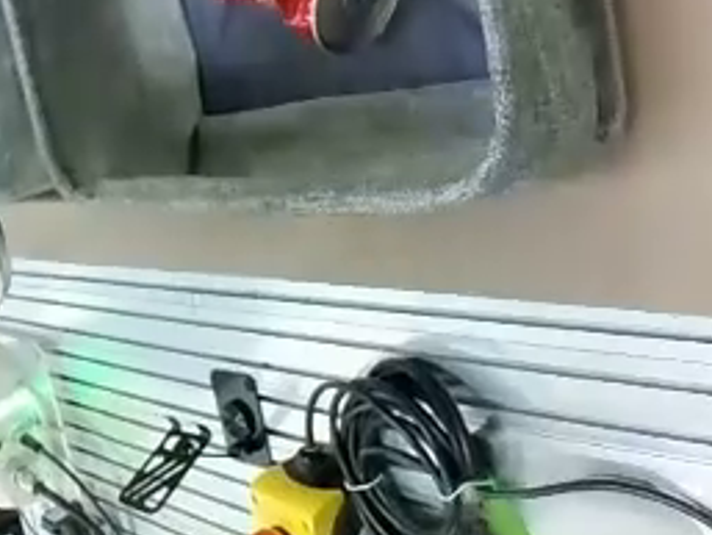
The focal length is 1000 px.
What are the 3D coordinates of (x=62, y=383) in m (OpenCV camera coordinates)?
(-0.317, 0.128, 1.056)

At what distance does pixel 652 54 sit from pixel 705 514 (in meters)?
0.290

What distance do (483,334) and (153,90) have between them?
10.14 inches

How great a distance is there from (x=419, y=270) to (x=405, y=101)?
80 millimetres

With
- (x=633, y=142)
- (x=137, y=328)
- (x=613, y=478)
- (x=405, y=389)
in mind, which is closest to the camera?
(x=633, y=142)

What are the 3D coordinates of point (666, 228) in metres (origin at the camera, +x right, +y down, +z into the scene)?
(0.117, -0.014, 0.367)

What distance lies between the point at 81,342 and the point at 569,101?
0.764 metres

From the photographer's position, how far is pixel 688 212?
14.07 inches

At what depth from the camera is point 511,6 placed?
301 mm

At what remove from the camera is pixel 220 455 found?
0.876 metres

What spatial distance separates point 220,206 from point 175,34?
0.482 feet

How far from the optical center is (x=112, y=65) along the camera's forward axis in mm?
519

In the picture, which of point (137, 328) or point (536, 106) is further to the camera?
point (137, 328)

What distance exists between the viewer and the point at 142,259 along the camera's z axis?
0.624 metres

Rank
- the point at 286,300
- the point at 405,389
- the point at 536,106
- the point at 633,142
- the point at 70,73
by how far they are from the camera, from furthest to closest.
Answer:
the point at 286,300 → the point at 405,389 → the point at 70,73 → the point at 633,142 → the point at 536,106

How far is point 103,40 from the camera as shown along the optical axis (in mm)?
514

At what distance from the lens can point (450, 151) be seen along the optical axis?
408 millimetres

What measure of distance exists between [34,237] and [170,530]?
394mm

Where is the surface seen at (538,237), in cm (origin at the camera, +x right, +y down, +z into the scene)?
(7.5, -1.2, 40.8)

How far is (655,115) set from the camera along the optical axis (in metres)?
0.354

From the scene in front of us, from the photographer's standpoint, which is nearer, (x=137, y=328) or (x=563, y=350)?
(x=563, y=350)

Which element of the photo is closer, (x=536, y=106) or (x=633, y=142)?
(x=536, y=106)

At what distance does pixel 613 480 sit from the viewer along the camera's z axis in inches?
22.12
